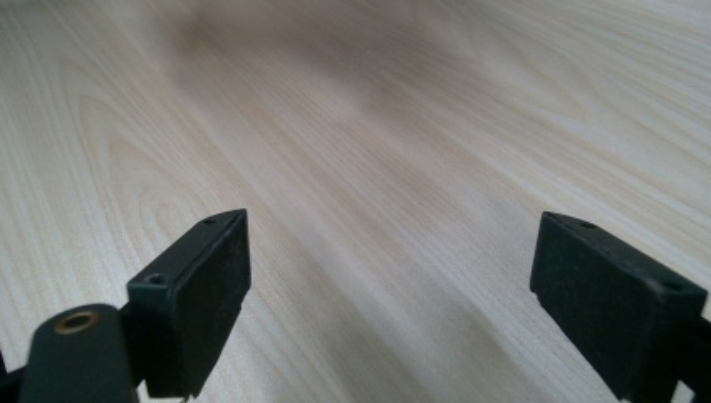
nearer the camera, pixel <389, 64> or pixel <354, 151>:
Pixel <354, 151>.
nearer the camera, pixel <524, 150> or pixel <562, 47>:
Pixel <524, 150>.
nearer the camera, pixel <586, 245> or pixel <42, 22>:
Pixel <586, 245>.
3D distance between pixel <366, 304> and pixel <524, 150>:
94 millimetres.
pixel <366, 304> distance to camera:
130 millimetres.
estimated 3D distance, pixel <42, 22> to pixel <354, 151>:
233 millimetres.
